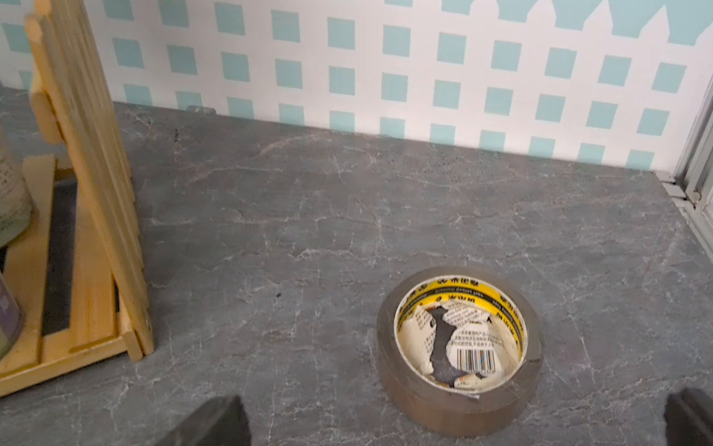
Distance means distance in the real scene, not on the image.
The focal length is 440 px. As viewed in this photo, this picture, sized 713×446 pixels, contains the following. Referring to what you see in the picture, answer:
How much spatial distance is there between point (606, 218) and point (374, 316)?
0.237m

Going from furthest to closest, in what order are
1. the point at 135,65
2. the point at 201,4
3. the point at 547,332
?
the point at 135,65 > the point at 201,4 > the point at 547,332

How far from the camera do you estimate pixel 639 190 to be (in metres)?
0.411

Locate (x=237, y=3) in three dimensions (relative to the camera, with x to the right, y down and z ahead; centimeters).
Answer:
(-12.2, -22.1, 49.6)

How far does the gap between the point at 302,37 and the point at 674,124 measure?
0.436m

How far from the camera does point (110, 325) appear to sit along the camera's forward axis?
274 millimetres

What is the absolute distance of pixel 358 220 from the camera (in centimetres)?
37.9

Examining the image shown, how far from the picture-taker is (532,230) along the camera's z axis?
0.364 meters

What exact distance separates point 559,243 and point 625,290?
2.46 inches

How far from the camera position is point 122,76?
0.575 m

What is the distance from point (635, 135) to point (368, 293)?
375mm

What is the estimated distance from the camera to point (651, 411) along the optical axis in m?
0.239

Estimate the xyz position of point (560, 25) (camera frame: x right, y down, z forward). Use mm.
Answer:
(214, -195, 420)

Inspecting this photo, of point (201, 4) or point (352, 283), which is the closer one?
point (352, 283)

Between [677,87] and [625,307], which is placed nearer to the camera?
[625,307]

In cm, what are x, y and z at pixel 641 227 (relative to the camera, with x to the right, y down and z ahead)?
(26.0, 0.6, 36.3)

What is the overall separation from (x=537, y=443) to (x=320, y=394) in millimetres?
119

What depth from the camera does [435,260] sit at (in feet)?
1.120

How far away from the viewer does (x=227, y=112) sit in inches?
22.57

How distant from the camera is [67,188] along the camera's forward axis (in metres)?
0.401

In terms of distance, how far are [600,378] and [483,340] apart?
0.077 m

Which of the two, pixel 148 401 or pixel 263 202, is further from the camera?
pixel 263 202

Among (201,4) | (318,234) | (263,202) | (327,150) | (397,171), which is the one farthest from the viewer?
(201,4)
